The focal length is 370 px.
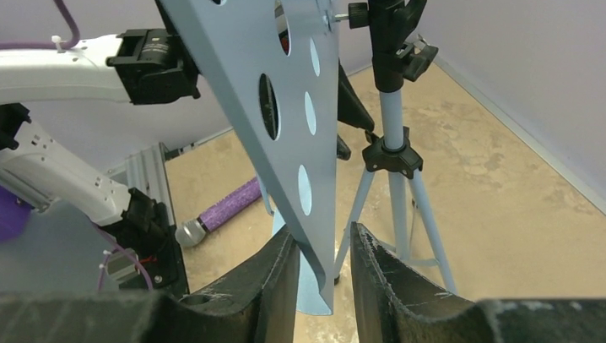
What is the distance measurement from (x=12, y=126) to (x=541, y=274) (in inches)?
30.41

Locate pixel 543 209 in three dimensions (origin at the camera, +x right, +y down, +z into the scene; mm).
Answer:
(418, 65, 606)

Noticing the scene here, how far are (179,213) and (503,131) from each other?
701mm

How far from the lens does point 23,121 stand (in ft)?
1.634

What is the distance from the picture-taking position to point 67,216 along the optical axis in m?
0.873

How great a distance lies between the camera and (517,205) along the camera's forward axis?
62.2 cm

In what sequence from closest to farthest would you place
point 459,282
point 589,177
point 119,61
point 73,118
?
point 119,61, point 459,282, point 589,177, point 73,118

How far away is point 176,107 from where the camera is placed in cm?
91.2

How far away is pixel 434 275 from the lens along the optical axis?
0.583 meters

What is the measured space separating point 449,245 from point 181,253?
1.672ft

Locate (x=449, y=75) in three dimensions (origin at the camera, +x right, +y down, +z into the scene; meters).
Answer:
(0.350, -0.229, 0.860)

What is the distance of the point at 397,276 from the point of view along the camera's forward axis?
87 millimetres

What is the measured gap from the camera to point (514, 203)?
0.627 meters

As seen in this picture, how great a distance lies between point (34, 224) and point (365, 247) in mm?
1015

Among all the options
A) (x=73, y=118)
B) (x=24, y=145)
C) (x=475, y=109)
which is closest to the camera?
(x=24, y=145)

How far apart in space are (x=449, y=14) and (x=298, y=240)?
2.831 ft

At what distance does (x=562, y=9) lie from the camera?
55.2 centimetres

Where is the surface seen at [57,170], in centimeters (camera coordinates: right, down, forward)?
(-34.5, -0.1, 53.7)

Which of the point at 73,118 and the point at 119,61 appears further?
the point at 73,118

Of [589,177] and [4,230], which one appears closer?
[589,177]

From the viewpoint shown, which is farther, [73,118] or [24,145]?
[73,118]

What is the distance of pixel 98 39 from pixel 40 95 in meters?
0.089

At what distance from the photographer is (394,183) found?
417 millimetres
